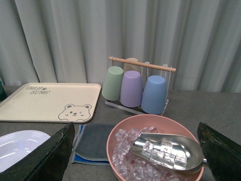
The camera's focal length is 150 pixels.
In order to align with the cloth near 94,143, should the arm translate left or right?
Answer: Left.
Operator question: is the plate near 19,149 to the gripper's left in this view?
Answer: Yes.
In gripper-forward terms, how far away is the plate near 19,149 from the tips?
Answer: ~0.201 m.
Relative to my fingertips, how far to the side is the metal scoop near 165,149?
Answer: Right: 0.089 m.
